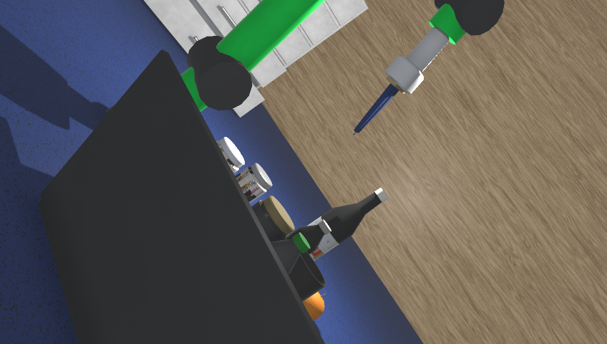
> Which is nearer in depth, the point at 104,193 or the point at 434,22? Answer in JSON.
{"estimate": "point at 104,193"}
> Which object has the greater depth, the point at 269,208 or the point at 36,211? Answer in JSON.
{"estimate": "point at 269,208"}
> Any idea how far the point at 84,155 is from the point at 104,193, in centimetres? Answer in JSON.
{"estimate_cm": 5.2}
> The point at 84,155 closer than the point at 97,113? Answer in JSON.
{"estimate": true}
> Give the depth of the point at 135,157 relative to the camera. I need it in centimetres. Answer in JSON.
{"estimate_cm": 46.3}
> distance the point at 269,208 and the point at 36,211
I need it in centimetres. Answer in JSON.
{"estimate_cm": 36.3}
